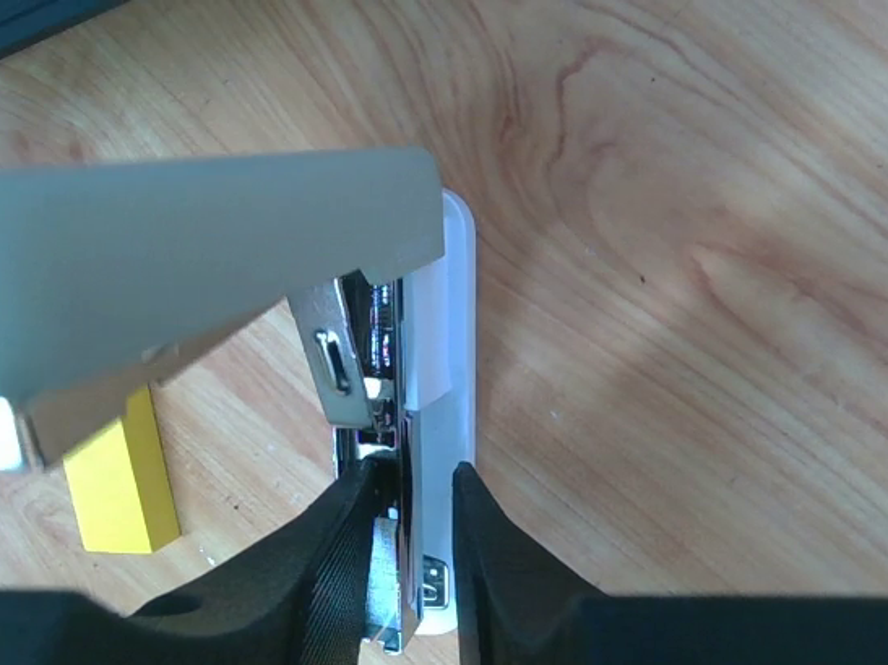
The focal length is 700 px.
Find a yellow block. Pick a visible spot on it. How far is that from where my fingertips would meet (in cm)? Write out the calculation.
Where the fingertips would meet: pixel (412, 477), depth ≈ 14.9 cm
Yellow block: pixel (114, 466), depth ≈ 18.8 cm
Ahead = object depth − fingertip depth = 18.8 − 14.9 = 3.9 cm
Right of the fingertips ≈ -8.2 cm
Down from the fingertips ≈ 0.2 cm
Straight-line distance = √(ahead² + right² + down²) = √(3.9² + (-8.2)² + 0.2²) = 9.1 cm
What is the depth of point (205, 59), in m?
0.164
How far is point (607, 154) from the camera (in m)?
0.139
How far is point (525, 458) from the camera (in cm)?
16.1
